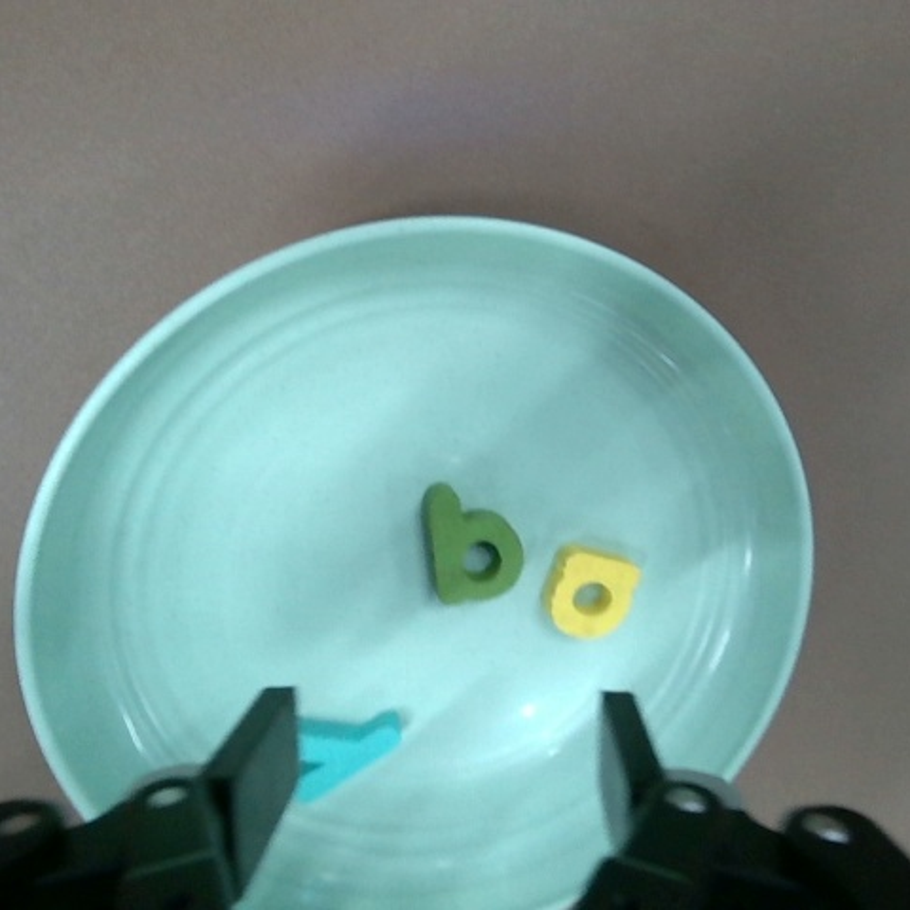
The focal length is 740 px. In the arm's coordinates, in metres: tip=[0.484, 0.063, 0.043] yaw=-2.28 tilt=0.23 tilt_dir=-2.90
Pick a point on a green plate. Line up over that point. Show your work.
Green plate: at (232, 474)
Going straight down, the gripper lands at: (431, 631)
Offset right in the picture ≈ -0.048 m
Offset up in the picture ≈ 0.050 m
Picture right, in the arm's axes = (cos(yaw), sin(yaw)) = (cos(-2.28), sin(-2.28)) = (-0.651, -0.759)
Picture up, in the arm's axes = (-sin(yaw), cos(yaw)) = (0.759, -0.651)
Move = offset right * picture right + offset up * picture up = -0.048 * (-0.651, -0.759) + 0.050 * (0.759, -0.651) = (0.069, 0.004) m
Target = tip + move = (0.484, 0.063) + (0.069, 0.004) = (0.553, 0.067) m
Length of the move = sqrt(0.069^2 + 0.004^2) = 0.069 m
Already lined up (within 0.02 m)? 0.069 >= 0.02, so no
